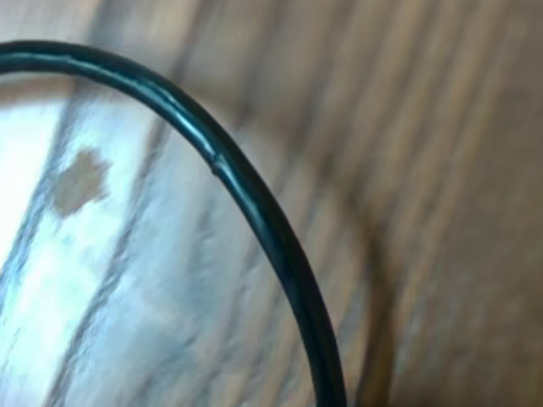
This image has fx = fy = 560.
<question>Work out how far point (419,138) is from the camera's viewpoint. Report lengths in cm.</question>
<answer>9.1cm</answer>
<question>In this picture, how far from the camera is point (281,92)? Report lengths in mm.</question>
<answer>96mm</answer>
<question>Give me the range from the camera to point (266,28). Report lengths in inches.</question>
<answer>3.8in</answer>
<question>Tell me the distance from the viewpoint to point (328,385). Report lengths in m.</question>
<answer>0.084m</answer>
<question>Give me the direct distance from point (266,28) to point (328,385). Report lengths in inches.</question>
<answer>2.3in</answer>
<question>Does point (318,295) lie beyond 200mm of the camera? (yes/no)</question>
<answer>no</answer>
